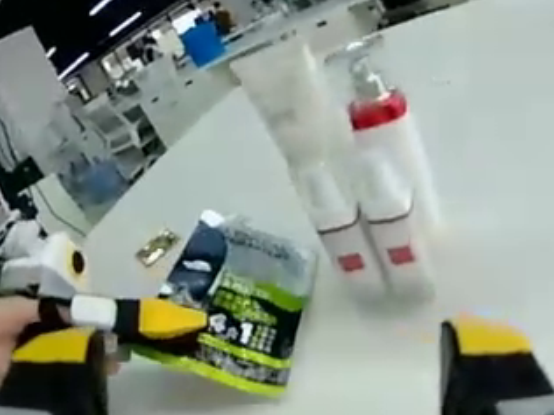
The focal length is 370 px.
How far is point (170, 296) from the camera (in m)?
0.265
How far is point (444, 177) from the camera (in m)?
0.329
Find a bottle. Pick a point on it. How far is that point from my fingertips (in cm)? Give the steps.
Where the fingertips would meet: at (300, 315), depth ≈ 12.8 cm
Bottle: at (333, 212), depth ≈ 21.0 cm
Ahead = object depth − fingertip depth = 21.0 − 12.8 = 8.2 cm
Right of the fingertips ≈ 2.6 cm
Down from the fingertips ≈ -2.8 cm
Distance = √(ahead² + right² + down²) = √(8.2² + 2.6² + (-2.8)²) = 9.0 cm
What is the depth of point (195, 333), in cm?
23.9
